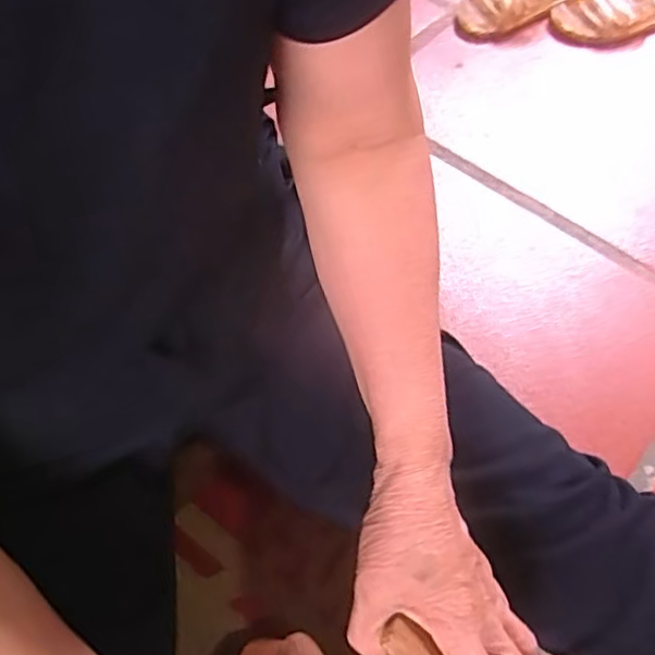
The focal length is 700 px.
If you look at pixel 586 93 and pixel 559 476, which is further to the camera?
pixel 586 93

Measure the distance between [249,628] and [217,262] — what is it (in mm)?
332

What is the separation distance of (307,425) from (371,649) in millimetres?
143

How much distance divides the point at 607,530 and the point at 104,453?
0.321 metres

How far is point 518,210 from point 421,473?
0.483 m

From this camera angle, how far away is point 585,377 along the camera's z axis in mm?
679

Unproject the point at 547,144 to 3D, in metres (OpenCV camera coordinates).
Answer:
(0.271, -0.227, 0.860)

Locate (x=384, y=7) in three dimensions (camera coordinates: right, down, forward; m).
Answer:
(0.024, -0.137, 0.294)

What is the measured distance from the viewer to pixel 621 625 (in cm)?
43.4

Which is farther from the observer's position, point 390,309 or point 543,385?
point 543,385

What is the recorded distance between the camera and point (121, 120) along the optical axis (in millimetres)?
240

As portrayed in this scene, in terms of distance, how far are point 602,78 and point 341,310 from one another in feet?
2.290

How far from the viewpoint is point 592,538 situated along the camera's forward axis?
451mm

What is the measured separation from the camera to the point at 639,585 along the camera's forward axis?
0.440m

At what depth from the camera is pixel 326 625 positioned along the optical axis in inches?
21.77

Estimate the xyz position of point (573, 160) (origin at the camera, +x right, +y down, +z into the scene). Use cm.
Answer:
(29.6, -20.2, 83.9)

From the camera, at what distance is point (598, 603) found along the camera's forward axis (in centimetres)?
43.9

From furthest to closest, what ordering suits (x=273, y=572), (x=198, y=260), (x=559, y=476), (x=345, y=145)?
(x=273, y=572) → (x=559, y=476) → (x=345, y=145) → (x=198, y=260)

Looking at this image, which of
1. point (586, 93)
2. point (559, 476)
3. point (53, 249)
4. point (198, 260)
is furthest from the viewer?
point (586, 93)

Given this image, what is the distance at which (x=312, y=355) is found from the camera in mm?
465

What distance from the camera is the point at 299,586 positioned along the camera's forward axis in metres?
0.567

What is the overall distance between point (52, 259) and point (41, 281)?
11 millimetres

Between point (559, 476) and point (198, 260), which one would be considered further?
point (559, 476)
